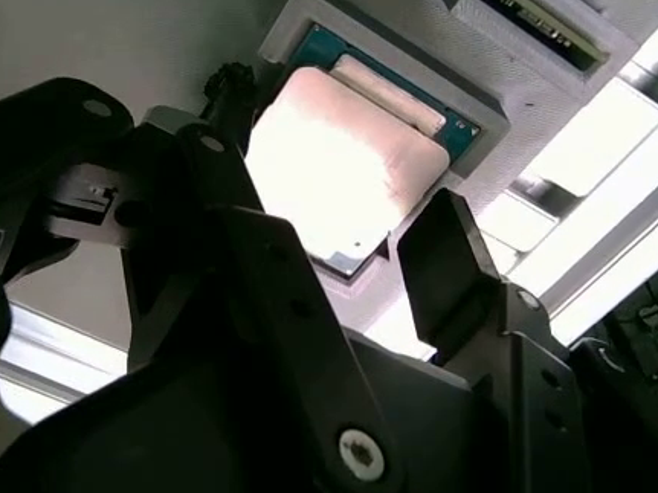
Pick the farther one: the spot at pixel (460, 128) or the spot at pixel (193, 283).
the spot at pixel (460, 128)

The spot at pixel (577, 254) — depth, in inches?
7.2 in

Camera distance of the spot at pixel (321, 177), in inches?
5.6 in

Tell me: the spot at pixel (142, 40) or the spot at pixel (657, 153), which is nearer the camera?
the spot at pixel (142, 40)

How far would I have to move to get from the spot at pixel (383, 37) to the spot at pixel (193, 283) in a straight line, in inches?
2.7 in

